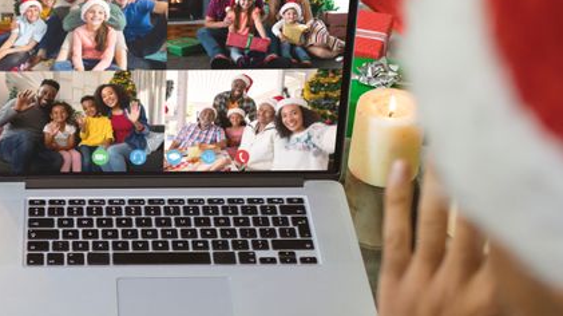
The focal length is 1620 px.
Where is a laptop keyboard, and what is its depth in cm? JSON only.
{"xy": [169, 230], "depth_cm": 148.7}
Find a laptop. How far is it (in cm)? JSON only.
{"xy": [169, 150], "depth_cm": 152.4}
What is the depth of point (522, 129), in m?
0.95
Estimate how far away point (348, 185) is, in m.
1.56
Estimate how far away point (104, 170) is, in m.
1.53
